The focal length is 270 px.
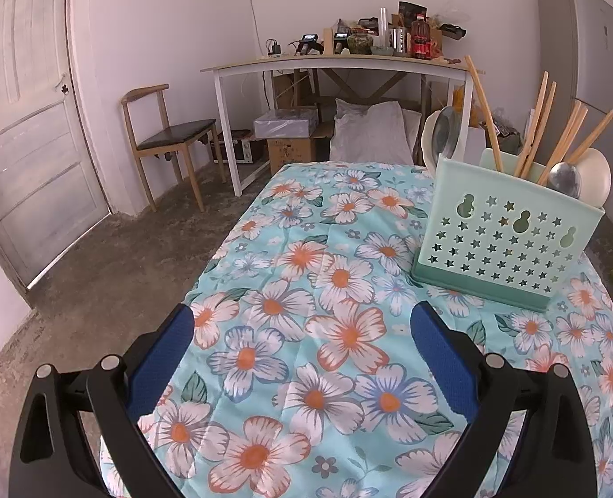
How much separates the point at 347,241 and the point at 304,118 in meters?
1.127

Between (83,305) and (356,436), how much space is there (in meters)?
1.213

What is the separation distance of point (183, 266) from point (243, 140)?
104.6cm

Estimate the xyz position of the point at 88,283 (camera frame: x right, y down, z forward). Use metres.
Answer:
(-1.003, 0.178, 0.954)

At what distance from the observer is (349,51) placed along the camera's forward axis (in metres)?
1.065

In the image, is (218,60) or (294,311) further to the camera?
(218,60)

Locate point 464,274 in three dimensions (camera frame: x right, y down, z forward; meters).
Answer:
(0.164, 0.028, 0.248)

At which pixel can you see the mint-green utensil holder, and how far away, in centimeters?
(505, 242), 20.4 centimeters

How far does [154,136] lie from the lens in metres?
1.280

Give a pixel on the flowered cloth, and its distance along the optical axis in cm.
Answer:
[284, 304], 24.4 cm

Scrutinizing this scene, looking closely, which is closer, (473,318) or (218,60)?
(473,318)

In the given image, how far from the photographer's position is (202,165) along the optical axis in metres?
1.853

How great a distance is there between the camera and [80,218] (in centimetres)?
120.3

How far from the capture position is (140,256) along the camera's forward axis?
3.581 feet

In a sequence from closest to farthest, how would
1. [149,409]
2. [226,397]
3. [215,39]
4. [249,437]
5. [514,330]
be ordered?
[149,409] → [249,437] → [226,397] → [514,330] → [215,39]

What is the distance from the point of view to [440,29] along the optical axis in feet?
4.044

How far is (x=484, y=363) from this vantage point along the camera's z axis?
0.067 meters

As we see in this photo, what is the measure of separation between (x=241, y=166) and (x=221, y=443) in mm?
1811

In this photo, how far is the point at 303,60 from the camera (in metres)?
0.886
